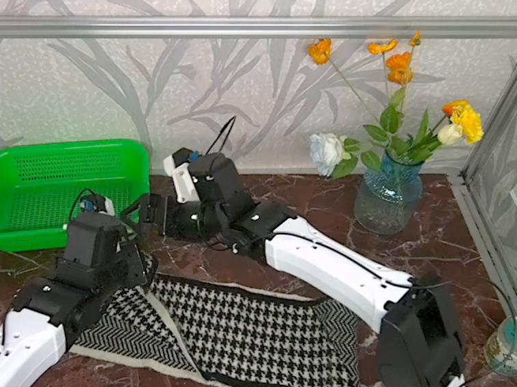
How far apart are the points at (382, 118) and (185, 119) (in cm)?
44.0
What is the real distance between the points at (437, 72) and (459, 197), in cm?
32.4
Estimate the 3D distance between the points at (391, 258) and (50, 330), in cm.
78.2
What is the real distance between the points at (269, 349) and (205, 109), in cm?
54.8
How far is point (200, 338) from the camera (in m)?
0.945
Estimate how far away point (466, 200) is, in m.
1.217
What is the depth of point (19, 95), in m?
1.100
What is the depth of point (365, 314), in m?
0.575
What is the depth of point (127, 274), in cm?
73.5
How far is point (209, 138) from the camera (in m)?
1.212
